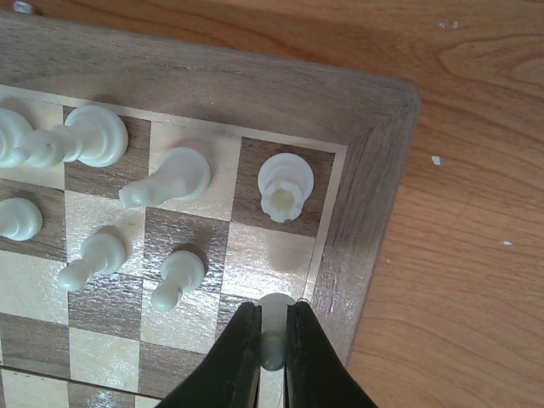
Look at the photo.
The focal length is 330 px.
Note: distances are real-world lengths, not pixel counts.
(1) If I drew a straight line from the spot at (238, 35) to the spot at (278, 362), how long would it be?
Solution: 11.0 cm
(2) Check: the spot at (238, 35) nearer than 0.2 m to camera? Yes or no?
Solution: yes
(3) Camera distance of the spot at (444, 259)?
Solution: 14.2 cm
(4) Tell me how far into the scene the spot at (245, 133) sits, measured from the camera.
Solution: 10.8 cm
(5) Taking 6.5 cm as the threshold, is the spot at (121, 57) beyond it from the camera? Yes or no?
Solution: yes
